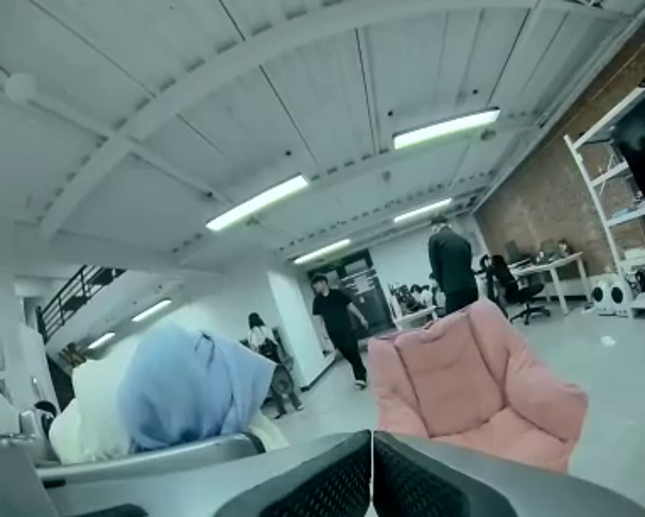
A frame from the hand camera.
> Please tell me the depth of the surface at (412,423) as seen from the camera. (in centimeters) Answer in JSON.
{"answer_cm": 72}
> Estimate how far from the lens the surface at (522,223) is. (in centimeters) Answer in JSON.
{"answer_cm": 400}
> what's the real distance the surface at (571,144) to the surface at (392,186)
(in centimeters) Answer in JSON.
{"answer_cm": 282}
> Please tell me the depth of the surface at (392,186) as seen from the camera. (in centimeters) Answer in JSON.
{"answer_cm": 434}
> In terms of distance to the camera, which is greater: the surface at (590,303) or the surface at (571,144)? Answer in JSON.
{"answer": "surface at (590,303)"}
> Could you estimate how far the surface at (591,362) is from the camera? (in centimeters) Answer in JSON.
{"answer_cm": 120}
